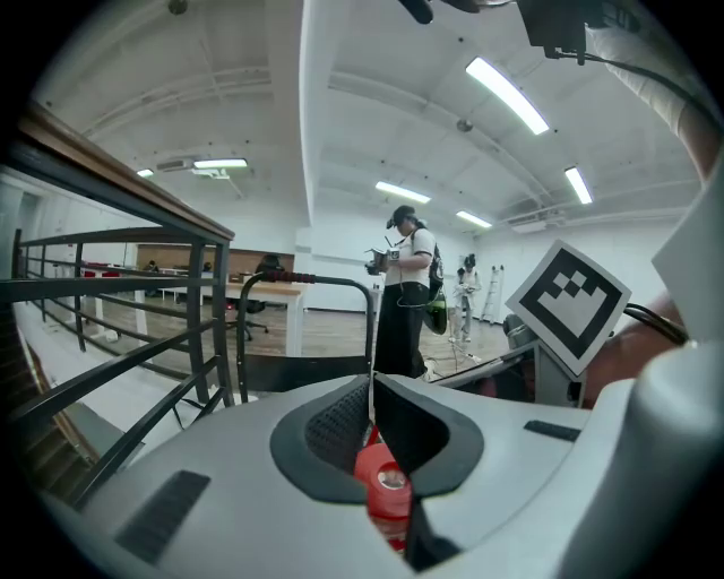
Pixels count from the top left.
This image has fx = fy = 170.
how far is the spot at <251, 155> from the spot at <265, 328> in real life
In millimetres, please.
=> They're about 3540 mm apart.
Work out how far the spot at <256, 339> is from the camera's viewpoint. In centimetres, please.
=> 187.1 cm.
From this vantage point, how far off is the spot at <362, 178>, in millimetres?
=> 3546 mm.
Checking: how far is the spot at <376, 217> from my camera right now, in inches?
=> Estimated at 179.7 in.
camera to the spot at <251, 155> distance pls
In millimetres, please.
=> 2629 mm, roughly.
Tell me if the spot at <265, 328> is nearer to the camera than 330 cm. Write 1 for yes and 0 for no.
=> 1
